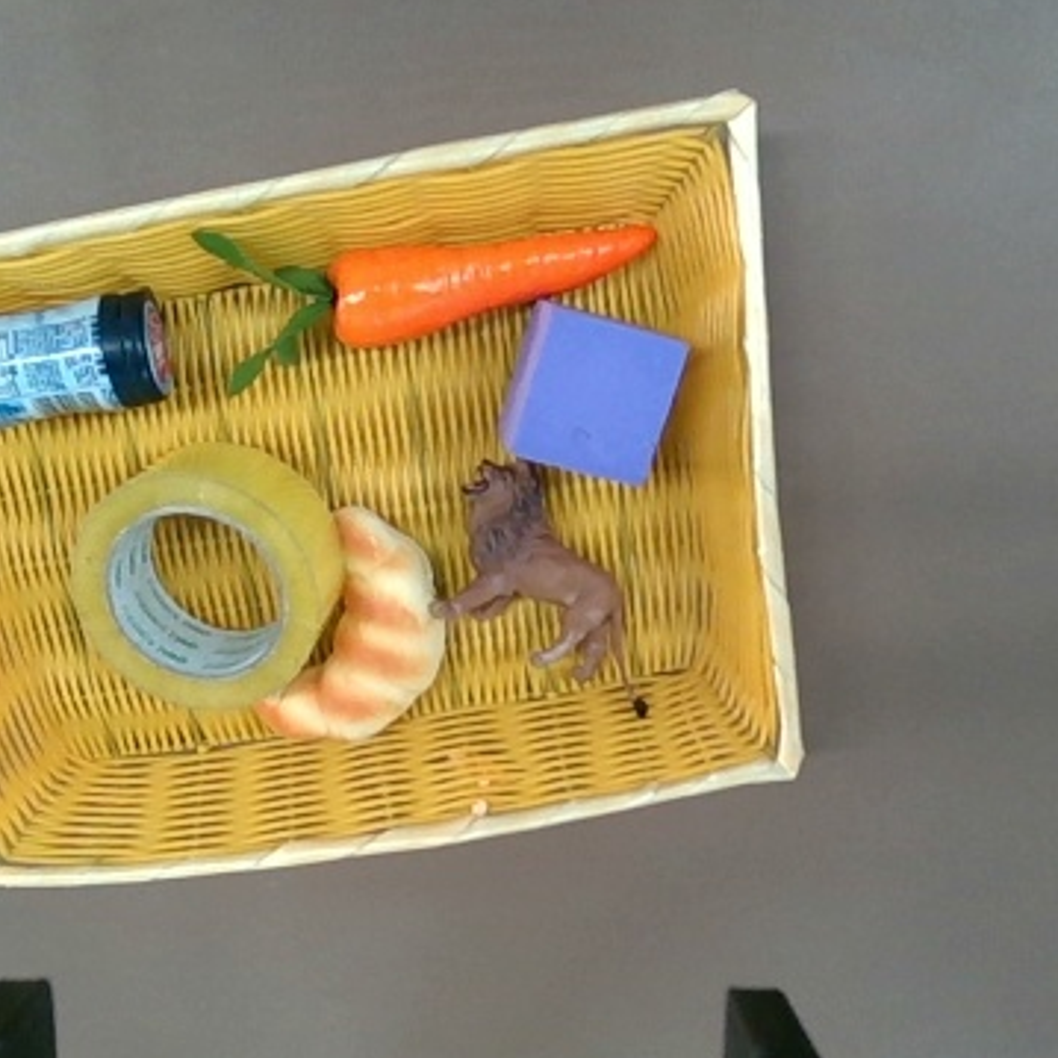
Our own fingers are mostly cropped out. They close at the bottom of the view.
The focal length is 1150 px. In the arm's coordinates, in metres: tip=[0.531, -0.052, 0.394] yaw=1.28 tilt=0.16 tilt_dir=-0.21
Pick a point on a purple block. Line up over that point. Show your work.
Purple block: pixel (596, 381)
Where the gripper would land: (432, 502)
Error right in the image ≈ 0.069 m
Error up in the image ≈ 0.060 m
Image right, in the arm's axes = (cos(yaw), sin(yaw)) = (cos(1.28), sin(1.28)) = (0.287, 0.958)
Image up, in the arm's axes = (-sin(yaw), cos(yaw)) = (-0.958, 0.287)
Move = error right × image right + error up × image up = 0.069 × (0.287, 0.958) + 0.060 × (-0.958, 0.287) = (-0.038, 0.083) m
Goal = tip + move = (0.531, -0.052) + (-0.038, 0.083) = (0.493, 0.031) m
Length of the move = √((-0.038)² + 0.083²) = 0.091 m
Already lined up (within 0.02 m)? 0.091 ≥ 0.02, so no
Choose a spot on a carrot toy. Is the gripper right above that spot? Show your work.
Carrot toy: pixel (381, 293)
Where the gripper would land: (432, 502)
Error right in the image ≈ -0.018 m
Error up in the image ≈ 0.096 m
Image right, in the arm's axes = (cos(yaw), sin(yaw)) = (cos(1.28), sin(1.28)) = (0.287, 0.958)
Image up, in the arm's axes = (-sin(yaw), cos(yaw)) = (-0.958, 0.287)
Move = error right × image right + error up × image up = -0.018 × (0.287, 0.958) + 0.096 × (-0.958, 0.287) = (-0.097, 0.010) m
Goal = tip + move = (0.531, -0.052) + (-0.097, 0.010) = (0.434, -0.042) m
Length of the move = √((-0.097)² + 0.010²) = 0.098 m
Lined up (within 0.02 m)? 0.098 ≥ 0.02, so no
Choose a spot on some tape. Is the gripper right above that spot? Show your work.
Tape: pixel (190, 661)
Where the gripper would land: (432, 502)
Error right in the image ≈ -0.111 m
Error up in the image ≈ -0.065 m
Image right, in the arm's axes = (cos(yaw), sin(yaw)) = (cos(1.28), sin(1.28)) = (0.287, 0.958)
Image up, in the arm's axes = (-sin(yaw), cos(yaw)) = (-0.958, 0.287)
Move = error right × image right + error up × image up = -0.111 × (0.287, 0.958) + (-0.065) × (-0.958, 0.287) = (0.030, -0.125) m
Goal = tip + move = (0.531, -0.052) + (0.030, -0.125) = (0.561, -0.177) m
Length of the move = √(0.030² + (-0.125)²) = 0.129 m
Lined up (within 0.02 m)? 0.129 ≥ 0.02, so no
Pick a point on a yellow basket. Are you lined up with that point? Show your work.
Yellow basket: pixel (86, 779)
Where the gripper would land: (432, 502)
Error right in the image ≈ -0.177 m
Error up in the image ≈ -0.138 m
Image right, in the arm's axes = (cos(yaw), sin(yaw)) = (cos(1.28), sin(1.28)) = (0.287, 0.958)
Image up, in the arm's axes = (-sin(yaw), cos(yaw)) = (-0.958, 0.287)
Move = error right × image right + error up × image up = -0.177 × (0.287, 0.958) + (-0.138) × (-0.958, 0.287) = (0.081, -0.209) m
Goal = tip + move = (0.531, -0.052) + (0.081, -0.209) = (0.612, -0.261) m
Length of the move = √(0.081² + (-0.209)²) = 0.224 m
Lined up (within 0.02 m)? 0.224 ≥ 0.02, so no
